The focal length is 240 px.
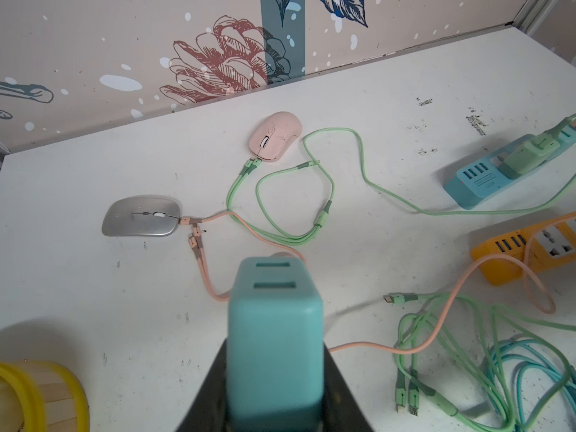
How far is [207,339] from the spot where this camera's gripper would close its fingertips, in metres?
0.22

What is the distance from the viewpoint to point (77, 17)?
0.34m

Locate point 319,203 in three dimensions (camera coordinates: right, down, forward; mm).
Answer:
(46, -18, 370)

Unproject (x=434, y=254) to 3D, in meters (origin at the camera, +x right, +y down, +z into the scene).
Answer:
(0.193, 0.048, 0.338)

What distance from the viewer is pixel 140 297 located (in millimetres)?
300

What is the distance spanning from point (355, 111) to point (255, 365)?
1.561ft

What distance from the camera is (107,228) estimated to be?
1.072ft

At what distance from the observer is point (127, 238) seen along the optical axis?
33.6 cm

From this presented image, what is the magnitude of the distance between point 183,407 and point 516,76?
77.0 cm

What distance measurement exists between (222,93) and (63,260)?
39.7 centimetres

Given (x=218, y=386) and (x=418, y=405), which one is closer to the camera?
(x=218, y=386)

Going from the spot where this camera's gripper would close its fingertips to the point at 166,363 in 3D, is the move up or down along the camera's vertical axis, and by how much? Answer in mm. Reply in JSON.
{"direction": "down", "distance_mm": 108}

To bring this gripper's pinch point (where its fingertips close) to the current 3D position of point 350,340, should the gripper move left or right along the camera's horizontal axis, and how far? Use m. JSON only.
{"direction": "right", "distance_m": 0.078}

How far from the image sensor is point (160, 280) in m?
0.31

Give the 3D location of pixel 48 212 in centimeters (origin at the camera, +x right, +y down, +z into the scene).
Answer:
(-37.3, -0.5, 35.2)

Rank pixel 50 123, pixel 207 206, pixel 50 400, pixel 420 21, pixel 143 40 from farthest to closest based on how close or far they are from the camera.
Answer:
1. pixel 420 21
2. pixel 50 123
3. pixel 143 40
4. pixel 207 206
5. pixel 50 400

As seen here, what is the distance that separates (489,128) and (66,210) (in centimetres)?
71.5

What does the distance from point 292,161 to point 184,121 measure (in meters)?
0.22

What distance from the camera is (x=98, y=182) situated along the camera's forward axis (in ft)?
1.24

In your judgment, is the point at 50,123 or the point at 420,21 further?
the point at 420,21

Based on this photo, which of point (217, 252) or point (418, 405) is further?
point (217, 252)

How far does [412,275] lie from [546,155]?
0.710ft

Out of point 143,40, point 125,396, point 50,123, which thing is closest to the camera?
point 125,396

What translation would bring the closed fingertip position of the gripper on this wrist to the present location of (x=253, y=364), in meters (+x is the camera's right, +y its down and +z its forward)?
(-0.002, -0.013, -0.033)

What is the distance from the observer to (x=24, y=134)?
424 millimetres

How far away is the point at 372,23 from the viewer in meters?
0.52

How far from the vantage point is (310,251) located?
0.34m
